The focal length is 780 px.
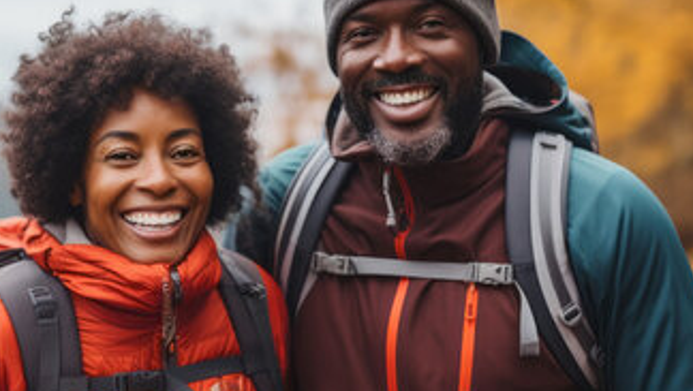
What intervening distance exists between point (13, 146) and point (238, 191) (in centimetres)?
76

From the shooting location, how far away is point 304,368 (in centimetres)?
246

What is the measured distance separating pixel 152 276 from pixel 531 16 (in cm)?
1134

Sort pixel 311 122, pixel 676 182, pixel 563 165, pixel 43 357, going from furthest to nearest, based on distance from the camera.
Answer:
pixel 676 182 → pixel 311 122 → pixel 563 165 → pixel 43 357

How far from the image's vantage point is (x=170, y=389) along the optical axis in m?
2.10

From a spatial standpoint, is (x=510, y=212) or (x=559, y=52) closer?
(x=510, y=212)

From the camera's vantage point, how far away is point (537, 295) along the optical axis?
223 cm

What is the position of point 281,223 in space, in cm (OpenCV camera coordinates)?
(-23, 10, 267)

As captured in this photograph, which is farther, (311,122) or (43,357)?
(311,122)

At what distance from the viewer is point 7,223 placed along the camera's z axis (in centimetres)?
237

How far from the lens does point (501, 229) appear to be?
234cm

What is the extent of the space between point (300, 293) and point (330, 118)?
0.65 m

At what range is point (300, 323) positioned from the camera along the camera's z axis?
250 centimetres

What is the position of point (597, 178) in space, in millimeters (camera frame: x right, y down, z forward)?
(717, -49, 2300)

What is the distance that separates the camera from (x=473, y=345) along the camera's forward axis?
88.4 inches

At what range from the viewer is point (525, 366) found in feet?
7.31

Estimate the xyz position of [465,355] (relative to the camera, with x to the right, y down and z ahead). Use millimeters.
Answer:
(334, 456, 2240)

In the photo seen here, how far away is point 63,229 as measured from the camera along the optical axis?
2.33 m

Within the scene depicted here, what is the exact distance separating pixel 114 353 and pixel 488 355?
1.05 meters

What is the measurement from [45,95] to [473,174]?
132 cm

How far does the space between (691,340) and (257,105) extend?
5.15ft

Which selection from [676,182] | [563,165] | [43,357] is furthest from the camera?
[676,182]

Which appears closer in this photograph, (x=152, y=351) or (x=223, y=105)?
(x=152, y=351)
